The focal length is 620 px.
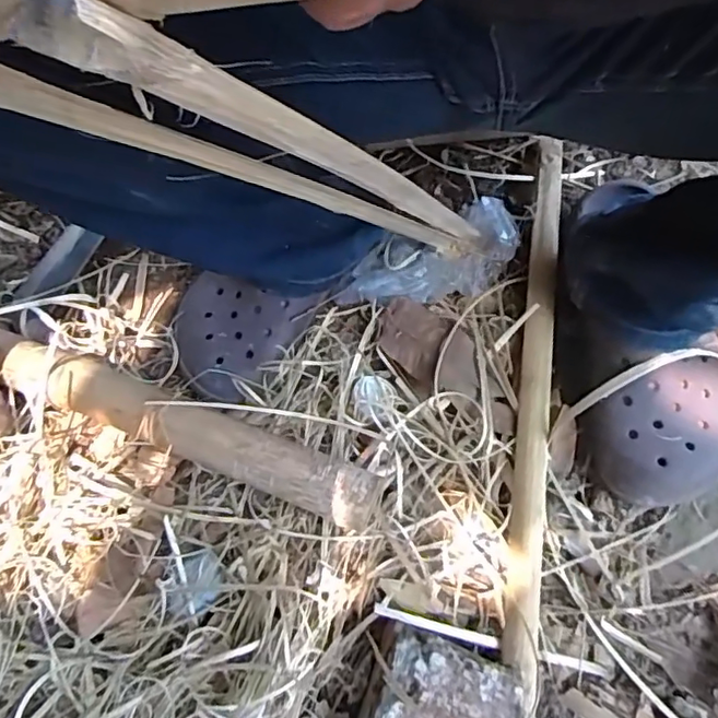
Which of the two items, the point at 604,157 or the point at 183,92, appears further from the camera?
the point at 604,157

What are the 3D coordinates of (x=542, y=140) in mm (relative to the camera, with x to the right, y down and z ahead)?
(184, -220, 618)

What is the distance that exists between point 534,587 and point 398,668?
0.120 meters

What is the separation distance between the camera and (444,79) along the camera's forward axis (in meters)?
0.373

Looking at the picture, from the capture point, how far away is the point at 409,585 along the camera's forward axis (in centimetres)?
47.7

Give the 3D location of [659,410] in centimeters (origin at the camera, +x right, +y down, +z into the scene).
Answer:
(22.7, 3.8, 48.8)

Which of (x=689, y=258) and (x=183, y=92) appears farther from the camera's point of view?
(x=689, y=258)

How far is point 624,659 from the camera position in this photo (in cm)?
47.0

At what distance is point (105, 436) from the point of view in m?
0.518

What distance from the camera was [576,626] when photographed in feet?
1.562

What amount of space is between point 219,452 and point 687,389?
14.51 inches

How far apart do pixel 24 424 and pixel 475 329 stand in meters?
0.396

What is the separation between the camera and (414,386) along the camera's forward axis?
55.0 centimetres

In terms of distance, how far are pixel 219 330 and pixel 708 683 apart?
44.3 cm

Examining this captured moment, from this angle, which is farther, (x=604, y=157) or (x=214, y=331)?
(x=604, y=157)

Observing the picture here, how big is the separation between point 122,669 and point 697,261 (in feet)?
1.530

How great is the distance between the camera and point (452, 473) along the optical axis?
0.522 meters

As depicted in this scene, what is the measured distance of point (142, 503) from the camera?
0.478m

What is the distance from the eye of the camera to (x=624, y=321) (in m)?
0.473

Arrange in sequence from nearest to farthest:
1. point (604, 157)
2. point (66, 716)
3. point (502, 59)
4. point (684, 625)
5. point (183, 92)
point (183, 92) < point (502, 59) < point (66, 716) < point (684, 625) < point (604, 157)

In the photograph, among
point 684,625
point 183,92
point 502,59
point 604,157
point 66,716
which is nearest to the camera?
point 183,92

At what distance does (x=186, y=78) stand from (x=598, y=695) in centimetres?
47.7

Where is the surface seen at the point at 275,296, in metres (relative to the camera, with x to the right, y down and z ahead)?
(-0.072, -0.054, 0.522)
